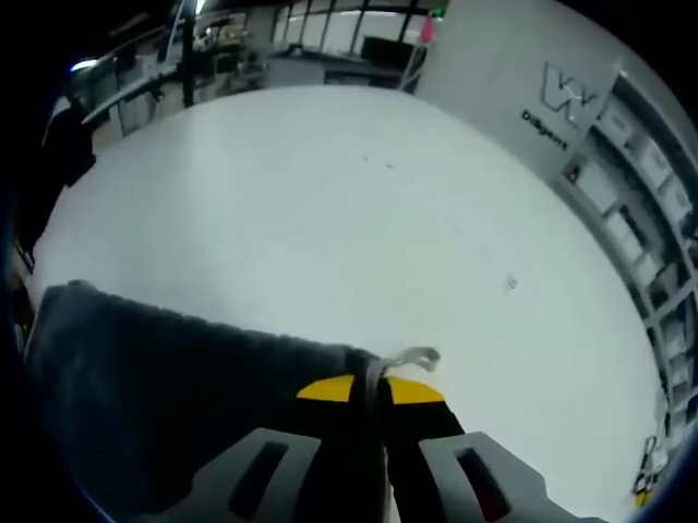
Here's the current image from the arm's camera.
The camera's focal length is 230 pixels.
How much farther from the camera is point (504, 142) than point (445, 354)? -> I'd say 1509 millimeters.
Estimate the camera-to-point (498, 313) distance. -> 182 millimeters.
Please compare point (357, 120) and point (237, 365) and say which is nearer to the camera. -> Point (237, 365) is closer to the camera.
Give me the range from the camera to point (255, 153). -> It's roughly 242 millimeters from the lens.
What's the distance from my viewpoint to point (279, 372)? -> Maybe 113 millimeters.
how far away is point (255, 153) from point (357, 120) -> Estimated: 225 millimeters.
